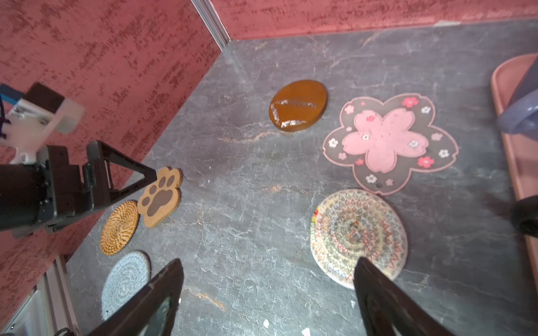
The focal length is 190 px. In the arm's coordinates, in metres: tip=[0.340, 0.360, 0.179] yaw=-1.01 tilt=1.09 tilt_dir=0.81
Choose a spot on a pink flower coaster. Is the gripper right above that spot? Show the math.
Pink flower coaster: at (387, 141)
Where the gripper would land: (323, 283)
Offset right in the image ≈ 0.114 m
Offset up in the image ≈ 0.155 m
Image right, in the arm's axes = (cos(yaw), sin(yaw)) = (cos(-1.01), sin(-1.01)) = (0.532, -0.847)
Image up, in the arm's axes = (-sin(yaw), cos(yaw)) = (0.847, 0.532)
Move = offset right · image right + offset up · image up = 0.114 · (0.532, -0.847) + 0.155 · (0.847, 0.532) = (0.192, -0.014) m
Target = tip + move = (0.340, 0.360) + (0.192, -0.014) = (0.532, 0.346) m
Length of the move = √(0.192² + (-0.014)²) = 0.193 m
Lined up (within 0.02 m)? 0.193 ≥ 0.02, so no
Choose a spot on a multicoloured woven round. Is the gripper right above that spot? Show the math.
Multicoloured woven round: at (357, 226)
Where the gripper would land: (323, 283)
Offset right in the image ≈ 0.050 m
Offset up in the image ≈ 0.054 m
Image right, in the arm's axes = (cos(yaw), sin(yaw)) = (cos(-1.01), sin(-1.01)) = (0.532, -0.847)
Image up, in the arm's axes = (-sin(yaw), cos(yaw)) = (0.847, 0.532)
Move = offset right · image right + offset up · image up = 0.050 · (0.532, -0.847) + 0.054 · (0.847, 0.532) = (0.072, -0.014) m
Target = tip + move = (0.340, 0.360) + (0.072, -0.014) = (0.412, 0.346) m
Length of the move = √(0.072² + (-0.014)²) = 0.073 m
Lined up (within 0.02 m)? 0.073 ≥ 0.02, so no
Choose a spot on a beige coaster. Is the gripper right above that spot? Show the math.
Beige coaster: at (159, 200)
Where the gripper would land: (323, 283)
Offset right in the image ≈ -0.307 m
Offset up in the image ≈ 0.145 m
Image right, in the arm's axes = (cos(yaw), sin(yaw)) = (cos(-1.01), sin(-1.01)) = (0.532, -0.847)
Image up, in the arm's axes = (-sin(yaw), cos(yaw)) = (0.847, 0.532)
Move = offset right · image right + offset up · image up = -0.307 · (0.532, -0.847) + 0.145 · (0.847, 0.532) = (-0.041, 0.337) m
Target = tip + move = (0.340, 0.360) + (-0.041, 0.337) = (0.299, 0.697) m
Length of the move = √((-0.041)² + 0.337²) = 0.339 m
Lined up (within 0.02 m)? 0.339 ≥ 0.02, so no
